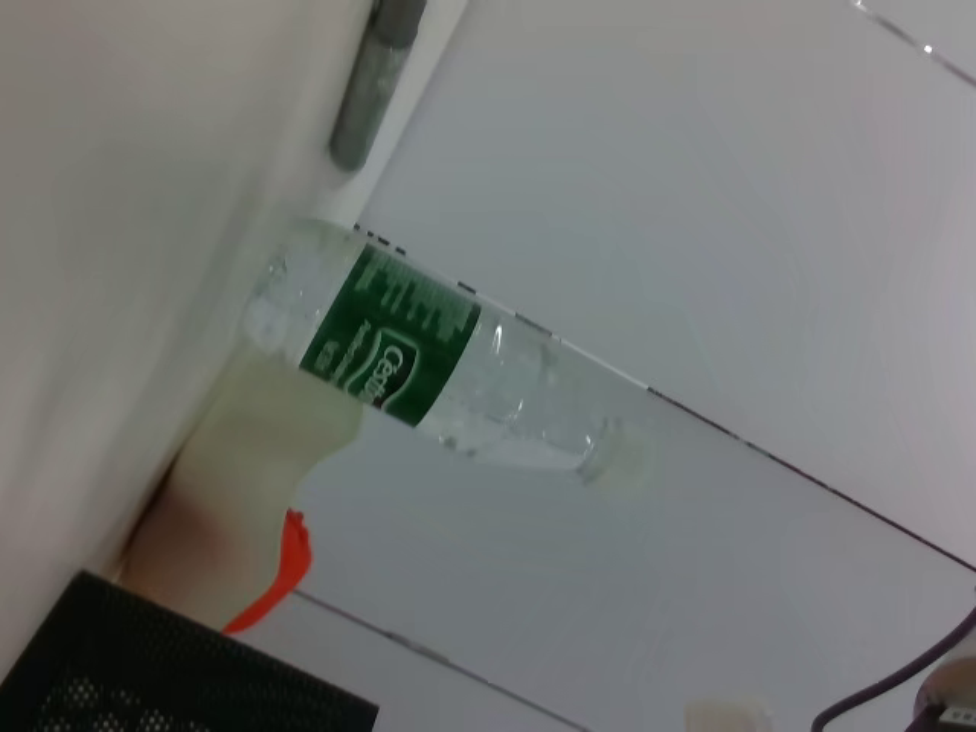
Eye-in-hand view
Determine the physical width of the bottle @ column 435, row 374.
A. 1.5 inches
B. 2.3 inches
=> B.
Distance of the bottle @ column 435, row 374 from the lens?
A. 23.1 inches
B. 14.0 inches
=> B.
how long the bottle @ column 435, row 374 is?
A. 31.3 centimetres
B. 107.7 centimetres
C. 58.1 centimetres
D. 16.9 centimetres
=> D.
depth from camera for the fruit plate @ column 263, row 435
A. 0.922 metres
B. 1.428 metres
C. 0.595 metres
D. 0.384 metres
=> D.
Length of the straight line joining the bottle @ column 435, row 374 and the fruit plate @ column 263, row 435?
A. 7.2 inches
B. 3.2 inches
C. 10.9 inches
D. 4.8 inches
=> B.
